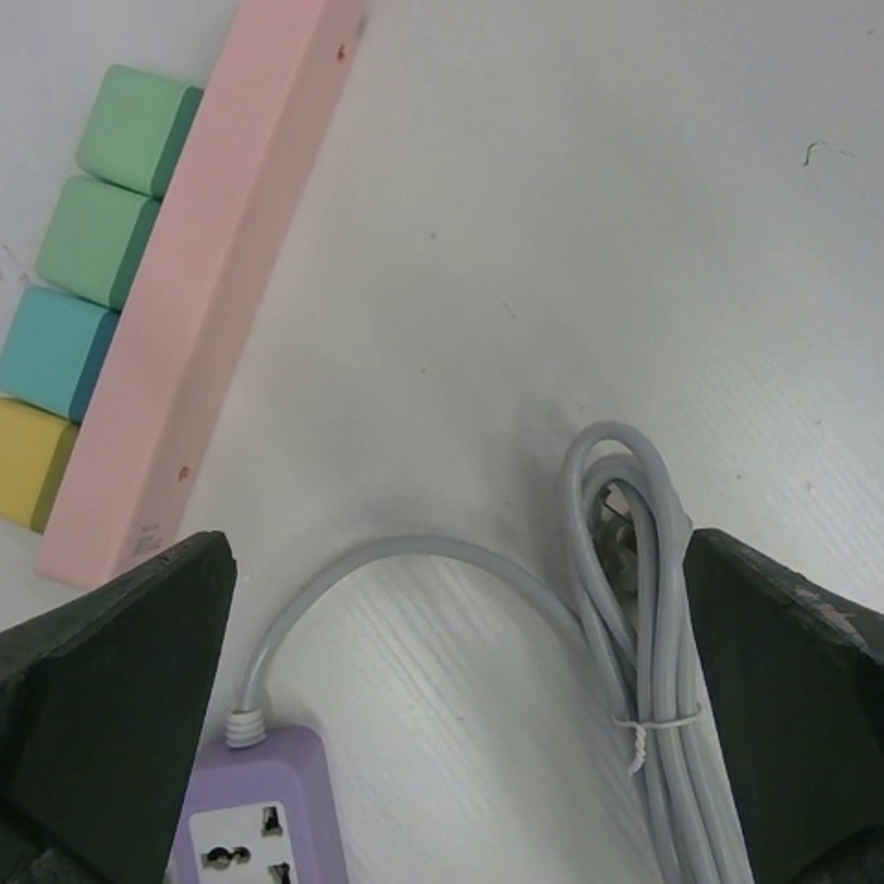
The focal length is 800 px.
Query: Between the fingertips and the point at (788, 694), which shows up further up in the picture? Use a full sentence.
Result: In the picture, the fingertips appear further up.
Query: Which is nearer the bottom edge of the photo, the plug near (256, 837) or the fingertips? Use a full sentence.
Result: The plug near (256, 837) is closer to the bottom edge than the fingertips.
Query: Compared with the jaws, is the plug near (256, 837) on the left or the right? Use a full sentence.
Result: To bring the tool in line with the plug near (256, 837), nudge it left.
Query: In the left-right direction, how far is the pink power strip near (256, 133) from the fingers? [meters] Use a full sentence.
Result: The horizontal offset in the image from the tool tip to the pink power strip near (256, 133) is 0.064 meters left.
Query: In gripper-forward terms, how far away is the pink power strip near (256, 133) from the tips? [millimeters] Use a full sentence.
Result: In the gripper's forward direction, the gap from the tips to the pink power strip near (256, 133) measures 159 millimeters.
